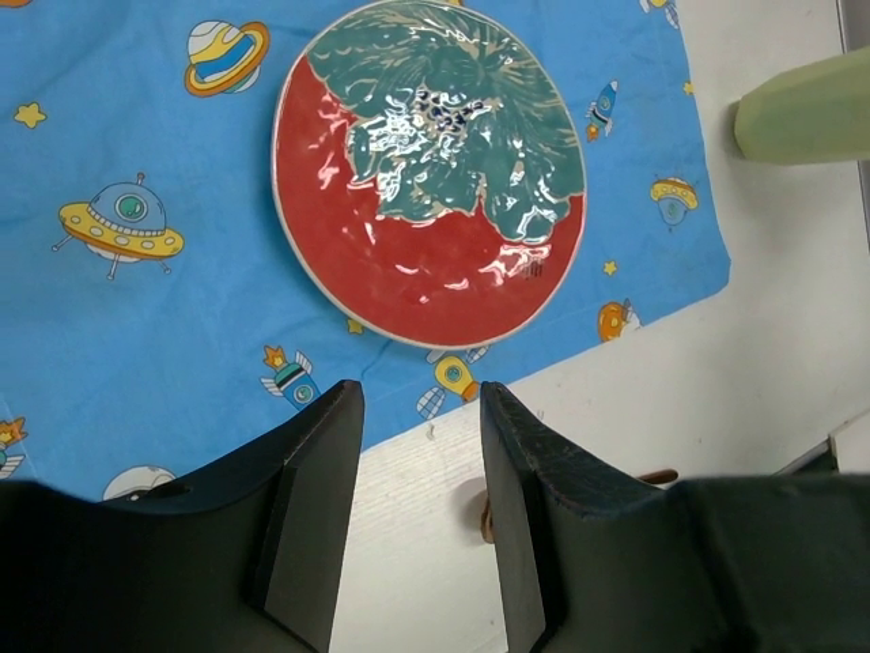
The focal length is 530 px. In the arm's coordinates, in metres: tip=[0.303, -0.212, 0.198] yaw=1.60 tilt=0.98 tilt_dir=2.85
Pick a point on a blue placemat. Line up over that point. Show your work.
Blue placemat: at (146, 370)
Where the gripper would land: (298, 367)
Offset right in the picture ≈ -0.080 m
Offset up in the picture ≈ 0.000 m
Picture right, in the arm's axes = (cos(yaw), sin(yaw)) = (cos(1.60), sin(1.60)) = (-0.029, 1.000)
Picture up, in the arm's axes = (-sin(yaw), cos(yaw)) = (-1.000, -0.029)
Move = offset right × picture right + offset up × picture up = -0.080 × (-0.029, 1.000) + 0.000 × (-1.000, -0.029) = (0.002, -0.080) m
Goal = tip + move = (0.303, -0.212) + (0.002, -0.080) = (0.305, -0.292) m
Distance to move = √(0.002² + (-0.080)²) = 0.080 m
Lined up before moving (within 0.02 m)? 0.080 ≥ 0.02, so no
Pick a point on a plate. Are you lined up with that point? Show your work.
Plate: at (430, 176)
Where the gripper would land: (298, 367)
Offset right in the picture ≈ 0.082 m
Offset up in the picture ≈ 0.120 m
Picture right, in the arm's axes = (cos(yaw), sin(yaw)) = (cos(1.60), sin(1.60)) = (-0.029, 1.000)
Picture up, in the arm's axes = (-sin(yaw), cos(yaw)) = (-1.000, -0.029)
Move = offset right × picture right + offset up × picture up = 0.082 × (-0.029, 1.000) + 0.120 × (-1.000, -0.029) = (-0.122, 0.079) m
Goal = tip + move = (0.303, -0.212) + (-0.122, 0.079) = (0.181, -0.133) m
Distance to move = √((-0.122)² + 0.079²) = 0.145 m
Lined up (within 0.02 m)? 0.145 ≥ 0.02, so no
